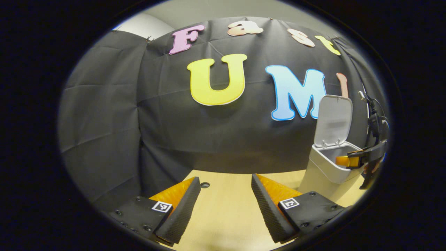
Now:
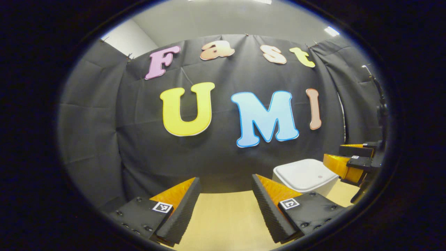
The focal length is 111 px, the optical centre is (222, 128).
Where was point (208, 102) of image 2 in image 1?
[240, 71]
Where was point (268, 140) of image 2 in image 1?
[303, 115]
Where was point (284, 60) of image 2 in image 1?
[312, 44]
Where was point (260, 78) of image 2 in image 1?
[292, 55]
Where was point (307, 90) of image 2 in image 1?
[337, 74]
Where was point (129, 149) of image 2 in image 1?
[150, 124]
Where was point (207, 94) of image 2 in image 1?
[239, 64]
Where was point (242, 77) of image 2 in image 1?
[274, 52]
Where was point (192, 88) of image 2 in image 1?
[223, 59]
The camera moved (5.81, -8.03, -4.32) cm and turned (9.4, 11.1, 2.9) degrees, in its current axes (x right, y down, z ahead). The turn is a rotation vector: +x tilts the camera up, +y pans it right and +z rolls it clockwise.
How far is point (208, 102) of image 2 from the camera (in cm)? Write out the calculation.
In image 1: (240, 71)
Lens distortion: too large to triangulate
Depth by eye: about 62.0 cm
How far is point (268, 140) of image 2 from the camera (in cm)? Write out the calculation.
In image 1: (303, 115)
Lens distortion: too large to triangulate
Depth by eye: about 59.0 cm
